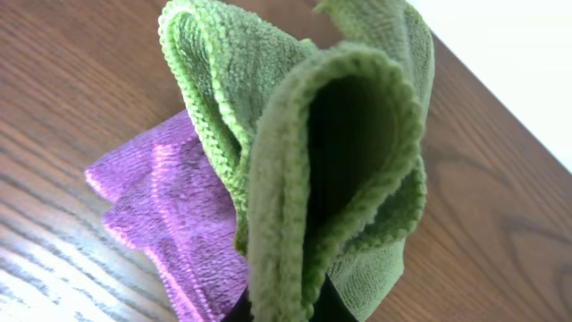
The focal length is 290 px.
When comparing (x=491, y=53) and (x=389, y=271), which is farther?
(x=491, y=53)

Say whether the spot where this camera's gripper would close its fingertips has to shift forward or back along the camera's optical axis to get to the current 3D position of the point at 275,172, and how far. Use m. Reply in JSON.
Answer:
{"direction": "back", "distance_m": 0.034}

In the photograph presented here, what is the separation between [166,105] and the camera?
0.197m

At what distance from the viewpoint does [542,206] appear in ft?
0.999

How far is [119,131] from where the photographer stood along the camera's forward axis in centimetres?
18.7

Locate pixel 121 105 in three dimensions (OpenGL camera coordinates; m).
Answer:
(-0.109, 0.037, -0.189)

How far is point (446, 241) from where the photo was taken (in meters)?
0.264

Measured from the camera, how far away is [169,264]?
0.501 feet

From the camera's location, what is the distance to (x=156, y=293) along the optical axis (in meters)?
0.191

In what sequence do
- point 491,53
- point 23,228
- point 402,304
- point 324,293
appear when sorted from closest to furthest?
1. point 324,293
2. point 23,228
3. point 402,304
4. point 491,53

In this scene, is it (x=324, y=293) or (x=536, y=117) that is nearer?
(x=324, y=293)

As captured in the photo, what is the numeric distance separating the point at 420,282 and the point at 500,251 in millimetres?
100

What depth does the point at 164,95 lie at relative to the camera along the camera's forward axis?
197 millimetres

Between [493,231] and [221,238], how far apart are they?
27.2cm

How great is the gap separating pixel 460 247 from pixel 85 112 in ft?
1.058

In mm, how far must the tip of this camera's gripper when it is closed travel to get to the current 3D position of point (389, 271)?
94

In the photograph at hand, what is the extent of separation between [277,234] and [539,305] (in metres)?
0.374

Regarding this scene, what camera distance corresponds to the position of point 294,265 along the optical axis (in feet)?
0.200

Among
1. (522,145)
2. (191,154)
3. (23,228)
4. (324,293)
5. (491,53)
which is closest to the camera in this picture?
(324,293)

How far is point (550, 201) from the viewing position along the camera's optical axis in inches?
12.15

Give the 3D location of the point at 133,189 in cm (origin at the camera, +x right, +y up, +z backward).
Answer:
(-7.5, -1.3, -14.1)

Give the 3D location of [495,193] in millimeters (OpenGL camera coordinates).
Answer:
(206, -32, -286)

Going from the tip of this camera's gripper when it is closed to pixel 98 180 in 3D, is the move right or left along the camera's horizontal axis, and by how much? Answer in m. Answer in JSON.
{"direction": "left", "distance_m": 0.091}

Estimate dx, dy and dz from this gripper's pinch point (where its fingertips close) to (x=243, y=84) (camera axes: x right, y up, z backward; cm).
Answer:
(-1.5, 6.1, -0.6)

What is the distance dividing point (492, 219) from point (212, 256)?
0.896 ft

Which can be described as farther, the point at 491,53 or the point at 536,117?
the point at 536,117
